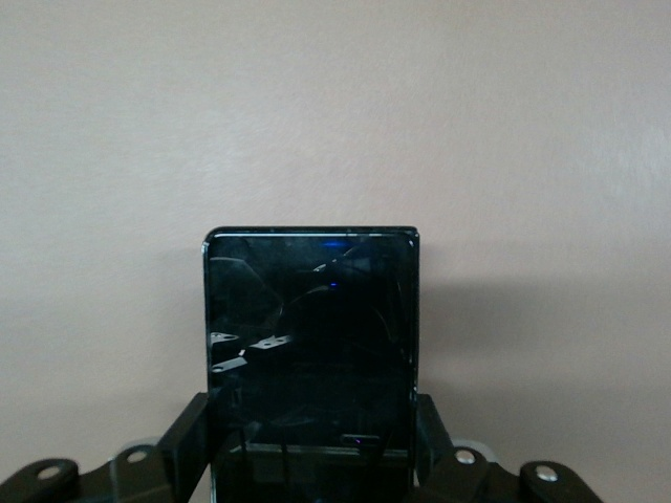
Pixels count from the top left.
| the spot at pixel [216, 264] range from camera | 132 mm |
| the spot at pixel [606, 131] or the spot at pixel [323, 306] in front | the spot at pixel [323, 306] |
| depth at the spot at pixel [82, 267] | 180 mm |
| the spot at pixel [605, 88] observed depth | 181 mm |
